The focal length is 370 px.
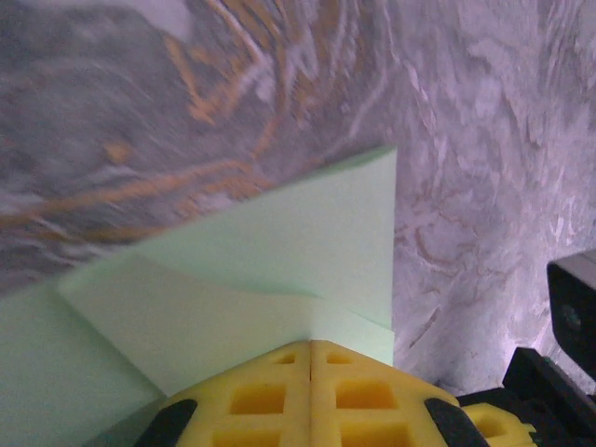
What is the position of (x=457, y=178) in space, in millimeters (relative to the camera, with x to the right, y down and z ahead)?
(57, -17, 135)

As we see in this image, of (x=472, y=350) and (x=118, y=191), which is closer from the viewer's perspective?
(x=118, y=191)

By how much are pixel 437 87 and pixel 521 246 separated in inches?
6.60

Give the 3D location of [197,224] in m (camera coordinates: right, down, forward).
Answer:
(-0.018, 0.000, 0.063)

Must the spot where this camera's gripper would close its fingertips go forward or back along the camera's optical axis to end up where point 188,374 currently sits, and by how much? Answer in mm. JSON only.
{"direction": "back", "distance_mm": 24}

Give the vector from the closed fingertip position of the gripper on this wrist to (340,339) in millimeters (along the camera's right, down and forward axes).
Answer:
(9, -3, 9)

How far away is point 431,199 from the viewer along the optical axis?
12.4cm

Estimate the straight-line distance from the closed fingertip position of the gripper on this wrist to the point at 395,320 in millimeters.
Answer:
46

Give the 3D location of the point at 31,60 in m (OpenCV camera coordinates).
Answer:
(-0.032, -0.019, 0.042)

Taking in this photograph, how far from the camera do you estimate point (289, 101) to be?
7.0cm

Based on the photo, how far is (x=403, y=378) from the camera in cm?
7.0

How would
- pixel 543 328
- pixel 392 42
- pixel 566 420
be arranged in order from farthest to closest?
1. pixel 543 328
2. pixel 566 420
3. pixel 392 42

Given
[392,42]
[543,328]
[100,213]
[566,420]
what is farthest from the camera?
[543,328]

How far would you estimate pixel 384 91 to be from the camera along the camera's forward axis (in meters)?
0.091

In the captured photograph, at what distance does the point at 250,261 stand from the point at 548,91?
0.197m

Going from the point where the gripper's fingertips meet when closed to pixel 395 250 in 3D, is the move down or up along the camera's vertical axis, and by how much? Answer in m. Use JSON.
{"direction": "up", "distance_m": 0.027}

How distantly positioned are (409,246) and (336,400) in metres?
0.064

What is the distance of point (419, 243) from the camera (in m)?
0.126

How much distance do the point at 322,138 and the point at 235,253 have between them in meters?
0.031

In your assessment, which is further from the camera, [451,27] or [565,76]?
[565,76]

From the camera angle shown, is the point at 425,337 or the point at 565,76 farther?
the point at 565,76

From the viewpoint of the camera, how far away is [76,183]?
0.048 m

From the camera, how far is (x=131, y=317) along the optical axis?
59 mm

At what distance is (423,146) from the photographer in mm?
111

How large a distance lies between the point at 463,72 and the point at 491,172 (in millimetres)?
57

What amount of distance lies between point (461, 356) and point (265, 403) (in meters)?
0.159

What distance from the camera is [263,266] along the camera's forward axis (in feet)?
0.250
